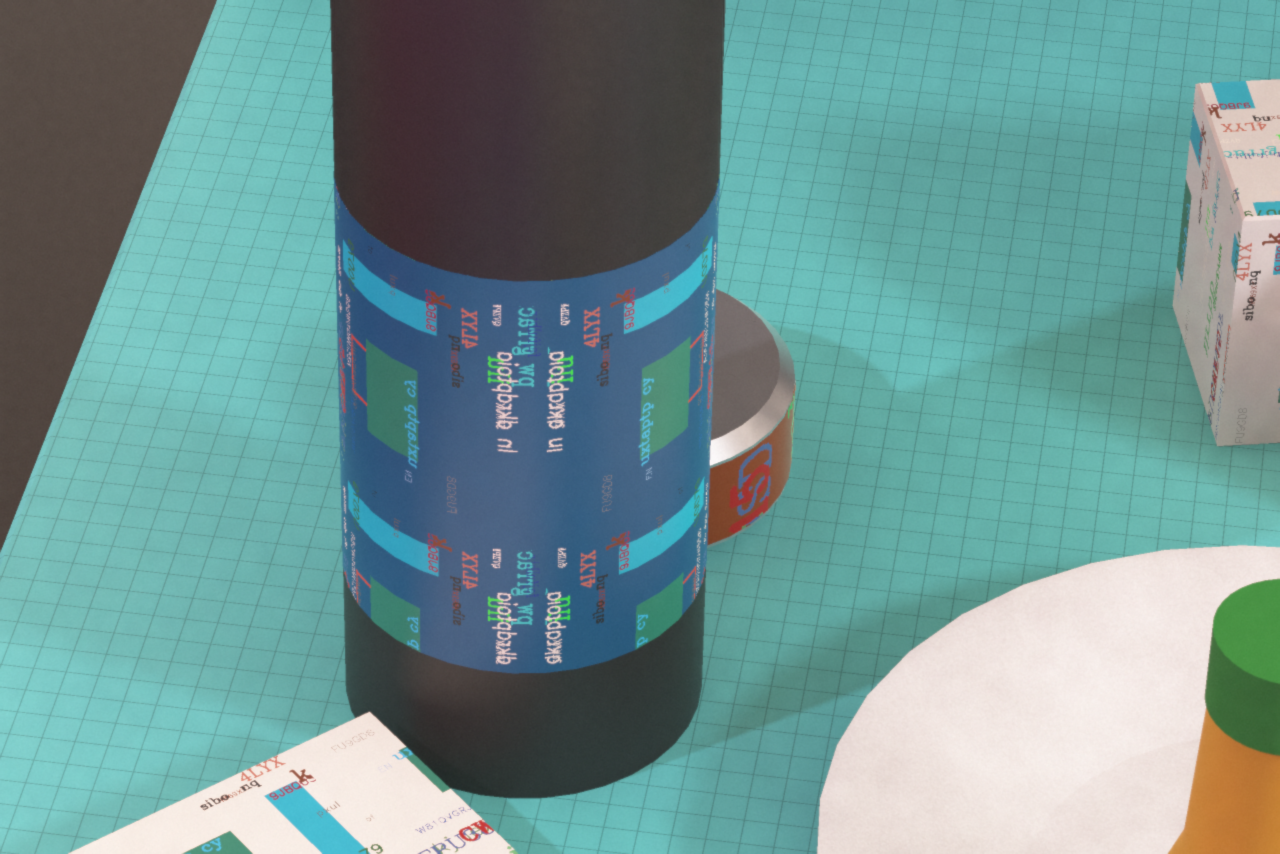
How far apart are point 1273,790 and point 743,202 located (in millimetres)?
514

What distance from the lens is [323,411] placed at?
1.347 metres

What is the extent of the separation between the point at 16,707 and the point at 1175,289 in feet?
1.119

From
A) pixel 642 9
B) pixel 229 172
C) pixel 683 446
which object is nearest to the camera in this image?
pixel 642 9

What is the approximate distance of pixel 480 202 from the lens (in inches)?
44.19

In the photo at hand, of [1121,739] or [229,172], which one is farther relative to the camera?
[229,172]

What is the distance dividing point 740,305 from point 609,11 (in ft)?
0.796

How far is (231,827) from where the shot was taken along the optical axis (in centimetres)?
119.2

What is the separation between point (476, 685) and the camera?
1210 millimetres

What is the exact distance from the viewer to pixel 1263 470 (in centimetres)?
133.5

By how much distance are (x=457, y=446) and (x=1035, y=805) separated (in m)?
0.171

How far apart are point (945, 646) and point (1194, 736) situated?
6.5cm

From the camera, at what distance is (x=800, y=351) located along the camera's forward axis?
1371 millimetres

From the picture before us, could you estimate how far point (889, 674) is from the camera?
123.3 cm

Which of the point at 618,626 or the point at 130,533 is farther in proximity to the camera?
the point at 130,533

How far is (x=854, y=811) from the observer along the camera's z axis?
3.931 feet

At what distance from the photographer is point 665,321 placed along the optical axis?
45.62 inches

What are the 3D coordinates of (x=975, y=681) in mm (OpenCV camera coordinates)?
(81, 62, 1240)

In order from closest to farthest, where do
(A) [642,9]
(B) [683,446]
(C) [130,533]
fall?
(A) [642,9] → (B) [683,446] → (C) [130,533]

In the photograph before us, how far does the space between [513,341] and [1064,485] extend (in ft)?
0.762

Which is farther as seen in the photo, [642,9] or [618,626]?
[618,626]

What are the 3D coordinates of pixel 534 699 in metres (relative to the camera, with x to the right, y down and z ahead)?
(-0.025, 0.064, 1.212)

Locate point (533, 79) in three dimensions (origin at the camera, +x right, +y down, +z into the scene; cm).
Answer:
(-2.3, -7.5, 110.1)
